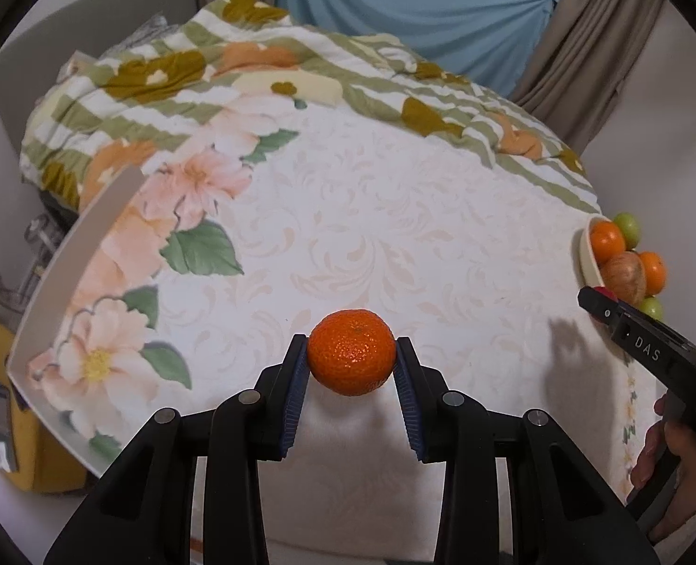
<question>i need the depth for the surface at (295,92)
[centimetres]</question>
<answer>58 centimetres.</answer>
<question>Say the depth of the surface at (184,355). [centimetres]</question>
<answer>16 centimetres.</answer>
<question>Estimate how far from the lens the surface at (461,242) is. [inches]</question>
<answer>10 inches.</answer>
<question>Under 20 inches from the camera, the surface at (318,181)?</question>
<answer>Yes.</answer>
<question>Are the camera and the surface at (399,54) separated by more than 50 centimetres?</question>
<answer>Yes.</answer>
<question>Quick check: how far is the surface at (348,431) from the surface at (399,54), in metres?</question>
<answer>1.18 metres.</answer>
